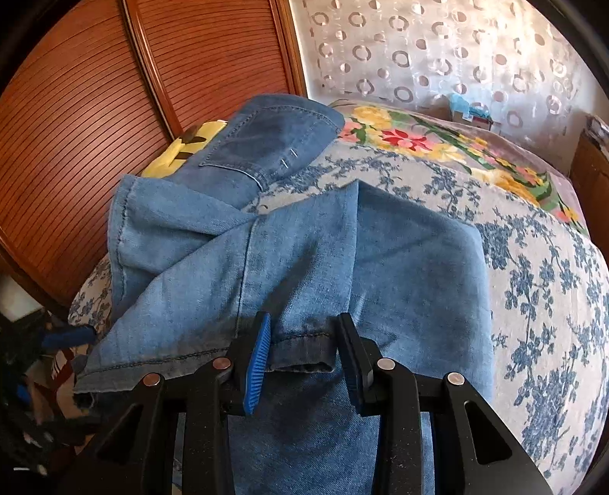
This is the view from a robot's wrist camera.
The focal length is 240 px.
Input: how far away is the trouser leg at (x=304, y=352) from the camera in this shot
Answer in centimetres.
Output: 11.5cm
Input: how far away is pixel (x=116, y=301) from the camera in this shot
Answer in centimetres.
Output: 20.0cm
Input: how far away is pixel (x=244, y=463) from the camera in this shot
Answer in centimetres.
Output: 9.7cm
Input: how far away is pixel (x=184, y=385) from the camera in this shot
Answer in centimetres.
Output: 6.5cm
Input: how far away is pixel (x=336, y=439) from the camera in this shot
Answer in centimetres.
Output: 10.5cm
